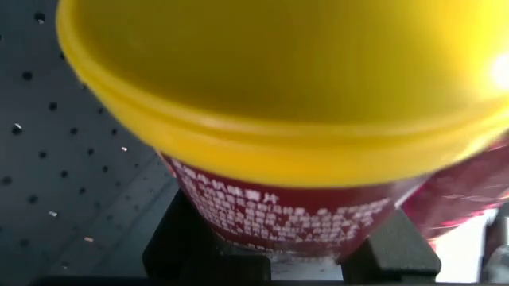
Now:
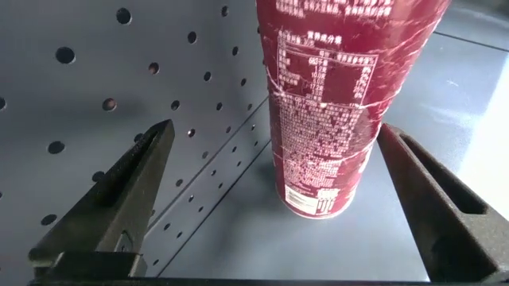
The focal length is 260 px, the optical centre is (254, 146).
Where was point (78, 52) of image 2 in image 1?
[60, 104]
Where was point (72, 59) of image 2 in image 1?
[57, 108]
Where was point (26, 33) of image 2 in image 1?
[38, 98]
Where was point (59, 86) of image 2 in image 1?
[49, 121]
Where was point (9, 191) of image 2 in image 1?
[15, 177]
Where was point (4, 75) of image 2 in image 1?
[25, 117]
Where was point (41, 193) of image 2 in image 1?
[31, 180]
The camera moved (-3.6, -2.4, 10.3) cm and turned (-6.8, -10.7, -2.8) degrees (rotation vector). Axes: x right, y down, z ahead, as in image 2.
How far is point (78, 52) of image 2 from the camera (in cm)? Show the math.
Match in image 1: (60, 104)
Lens distortion: small
Without the rotation = (60, 104) rotated by (6.8, 10.7, 2.8) degrees = (126, 70)
Shift in x = 126 - 78 = 48 px
Pixels from centre = 126 - 254 = -128 px
Depth = (focal length * move right - pixels from centre * move ahead) / shift = (260 * (-3.6) - (-128) * 10.3) / 48 = (-936 - (-1318.4)) / 48 = 382.4 / 48 = 8.0 cm
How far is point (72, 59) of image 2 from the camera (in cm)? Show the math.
Match in image 1: (57, 108)
Lens distortion: small
Without the rotation = (57, 108) rotated by (6.8, 10.7, 2.8) degrees = (123, 74)
Shift in x = 123 - 72 = 51 px
Pixels from centre = 123 - 254 = -131 px
Depth = (focal length * move right - pixels from centre * move ahead) / shift = (260 * (-3.6) - (-131) * 10.3) / 51 = (-936 - (-1349.3)) / 51 = 413.3 / 51 = 8.1 cm
